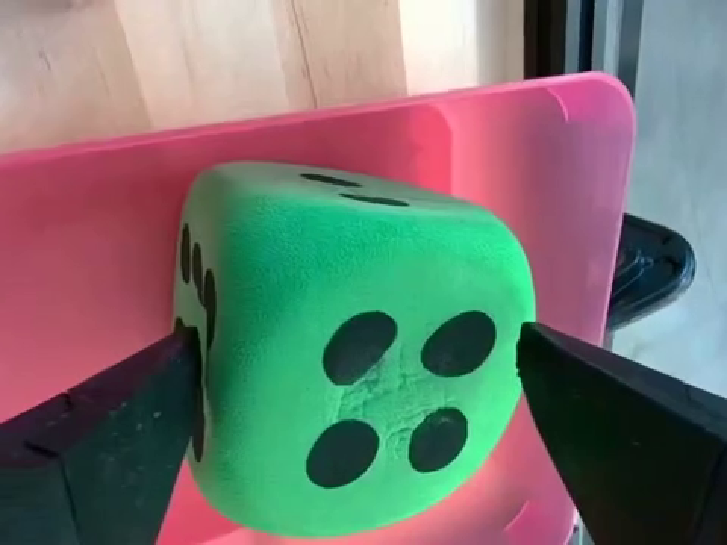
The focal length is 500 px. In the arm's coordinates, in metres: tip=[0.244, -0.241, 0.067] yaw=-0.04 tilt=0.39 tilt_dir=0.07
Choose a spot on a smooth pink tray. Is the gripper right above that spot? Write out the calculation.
Smooth pink tray: pixel (9, 241)
Where the gripper would land: (372, 352)
Error right in the image ~ -0.078 m
Error up in the image ~ 0.015 m
Image right, in the arm's axes = (cos(yaw), sin(yaw)) = (cos(-0.04), sin(-0.04)) = (0.999, -0.040)
Image up, in the arm's axes = (-sin(yaw), cos(yaw)) = (0.040, 0.999)
Move = error right * image right + error up * image up = -0.078 * (0.999, -0.040) + 0.015 * (0.040, 0.999) = (-0.077, 0.018) m
Goal = tip + move = (0.244, -0.241) + (-0.077, 0.018) = (0.167, -0.223) m
Length of the move = sqrt((-0.077)**2 + 0.018**2) = 0.079 m
Lined up (within 0.02 m)? 0.079 >= 0.02, so no
